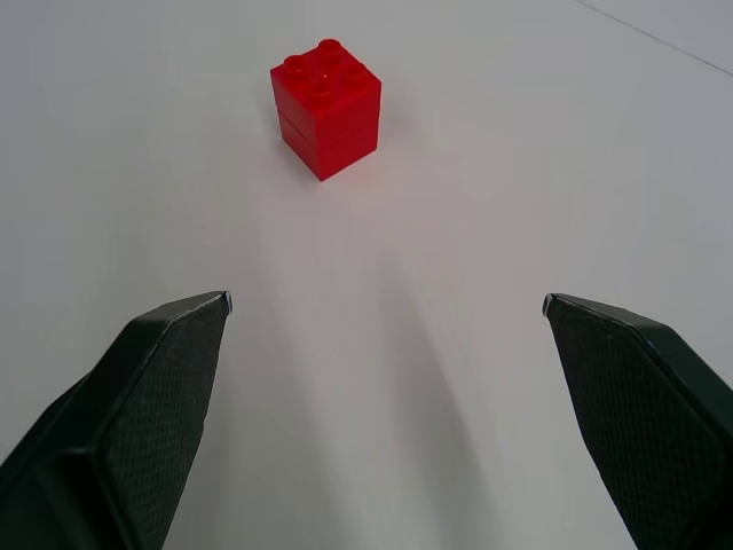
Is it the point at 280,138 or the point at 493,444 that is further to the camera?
the point at 280,138

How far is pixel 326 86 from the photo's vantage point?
6.62 inches

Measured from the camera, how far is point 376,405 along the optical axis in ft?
0.496

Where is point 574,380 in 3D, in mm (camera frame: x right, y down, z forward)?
(42, 21, 88)

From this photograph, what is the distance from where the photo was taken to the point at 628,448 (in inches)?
2.77

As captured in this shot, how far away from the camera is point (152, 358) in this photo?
6.4cm

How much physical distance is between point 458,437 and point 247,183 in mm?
131

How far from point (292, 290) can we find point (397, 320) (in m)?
0.041

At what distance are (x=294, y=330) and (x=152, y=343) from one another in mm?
97

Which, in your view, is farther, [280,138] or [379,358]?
[280,138]

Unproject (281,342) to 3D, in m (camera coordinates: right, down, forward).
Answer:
(-0.028, 0.024, 0.160)

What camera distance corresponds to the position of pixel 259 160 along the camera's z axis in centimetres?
20.0

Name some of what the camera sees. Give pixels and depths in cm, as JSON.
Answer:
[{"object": "red brick", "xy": [326, 105], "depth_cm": 16.5}]

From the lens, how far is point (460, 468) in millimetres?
143

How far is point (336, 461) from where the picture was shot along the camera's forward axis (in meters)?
0.143

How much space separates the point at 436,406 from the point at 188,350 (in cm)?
9.7

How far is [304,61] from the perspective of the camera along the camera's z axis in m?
0.171
